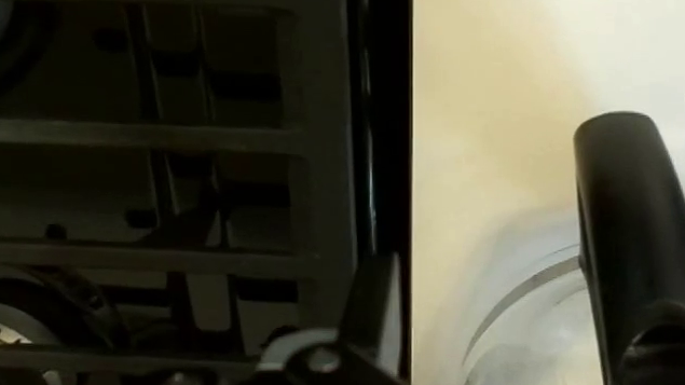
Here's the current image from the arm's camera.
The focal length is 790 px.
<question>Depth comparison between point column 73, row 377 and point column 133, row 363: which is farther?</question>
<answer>Point column 73, row 377</answer>
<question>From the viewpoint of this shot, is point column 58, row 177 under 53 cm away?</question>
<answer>Yep</answer>
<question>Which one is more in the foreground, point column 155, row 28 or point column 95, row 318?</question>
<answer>Point column 155, row 28</answer>
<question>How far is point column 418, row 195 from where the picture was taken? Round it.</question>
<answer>Around 31 cm</answer>
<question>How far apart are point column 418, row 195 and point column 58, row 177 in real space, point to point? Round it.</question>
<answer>Around 16 cm</answer>
